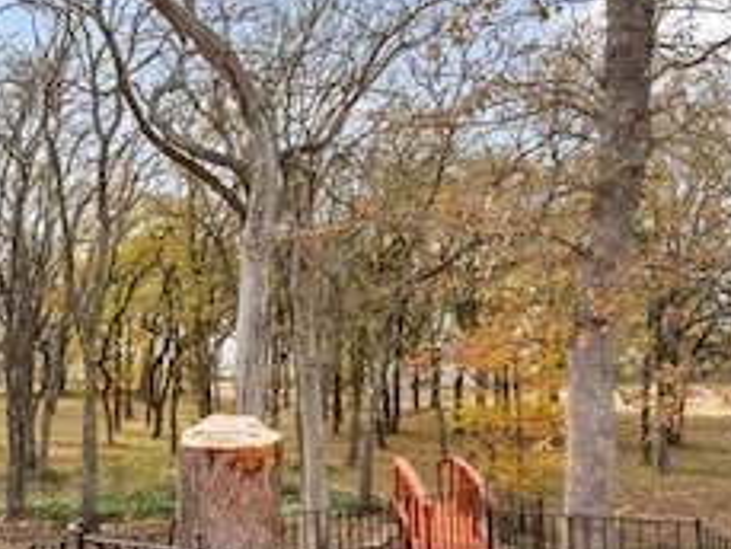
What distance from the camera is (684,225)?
722 inches

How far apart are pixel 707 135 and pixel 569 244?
2.12 m

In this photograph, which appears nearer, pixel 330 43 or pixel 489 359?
pixel 489 359

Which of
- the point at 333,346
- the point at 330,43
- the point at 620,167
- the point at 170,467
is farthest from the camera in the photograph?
the point at 170,467

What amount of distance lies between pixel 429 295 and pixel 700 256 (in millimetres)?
7996

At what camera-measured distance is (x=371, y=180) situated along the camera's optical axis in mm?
18114

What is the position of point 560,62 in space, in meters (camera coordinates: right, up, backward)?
(2.00, 2.16, -10.66)

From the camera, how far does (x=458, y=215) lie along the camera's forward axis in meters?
9.56

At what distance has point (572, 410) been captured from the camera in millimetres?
9451

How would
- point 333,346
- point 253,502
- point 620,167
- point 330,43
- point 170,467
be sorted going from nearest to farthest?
point 253,502, point 620,167, point 330,43, point 333,346, point 170,467

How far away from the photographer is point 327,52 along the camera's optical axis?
16.4 meters

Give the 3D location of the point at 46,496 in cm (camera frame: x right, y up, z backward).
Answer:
(-674, -470, -2067)

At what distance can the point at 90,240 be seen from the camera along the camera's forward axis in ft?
77.1

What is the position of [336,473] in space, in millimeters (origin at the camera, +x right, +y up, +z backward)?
(-734, -5032, -24814)

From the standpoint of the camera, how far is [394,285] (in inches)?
768

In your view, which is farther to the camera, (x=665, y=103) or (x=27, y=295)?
(x=27, y=295)

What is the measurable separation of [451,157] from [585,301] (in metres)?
8.85

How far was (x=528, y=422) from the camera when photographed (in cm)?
1863

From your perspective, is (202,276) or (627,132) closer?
(627,132)

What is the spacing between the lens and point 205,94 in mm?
16337

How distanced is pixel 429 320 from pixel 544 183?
53.4 ft

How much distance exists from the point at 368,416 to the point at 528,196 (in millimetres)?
10989

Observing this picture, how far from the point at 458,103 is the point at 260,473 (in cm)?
575
